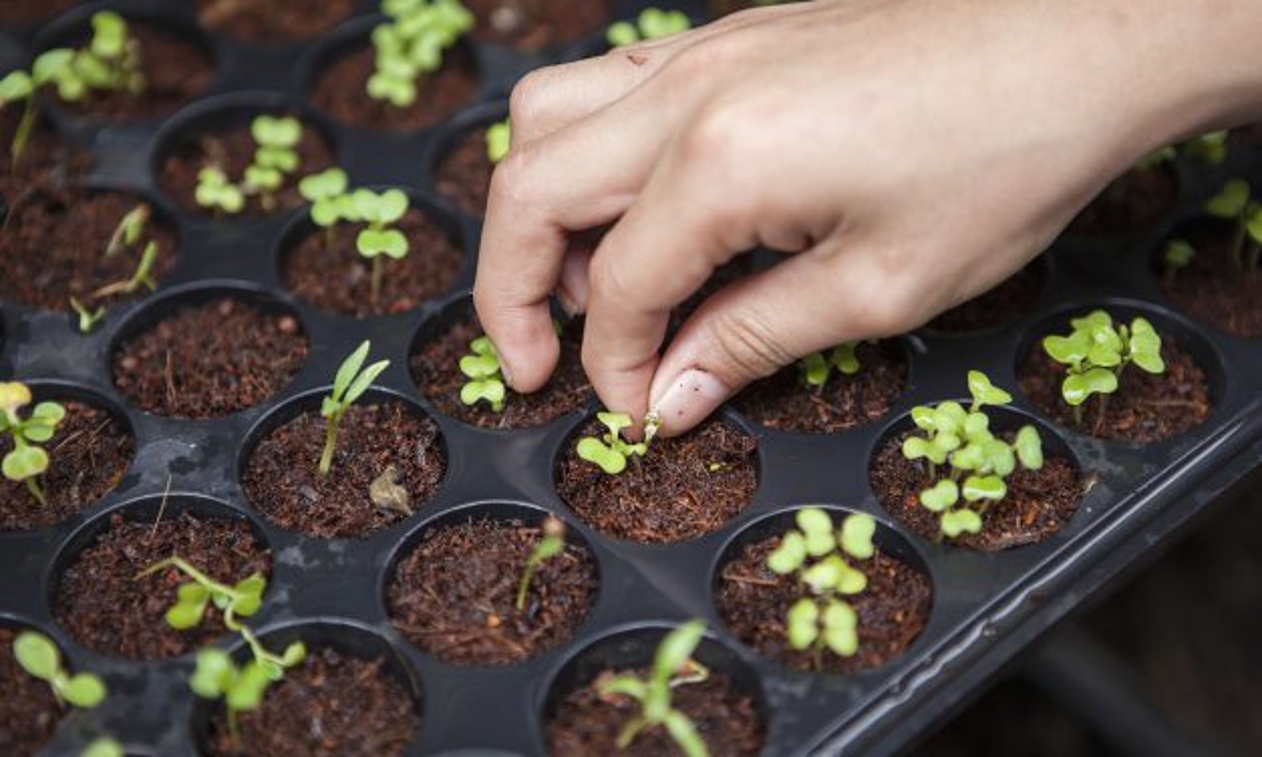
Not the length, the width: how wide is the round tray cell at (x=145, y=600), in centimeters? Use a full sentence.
Width-wise, the round tray cell at (x=145, y=600) comes in at 4.2 centimetres.
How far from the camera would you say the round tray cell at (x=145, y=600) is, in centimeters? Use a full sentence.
In camera coordinates, the round tray cell at (x=145, y=600) has a depth of 40.8 centimetres.
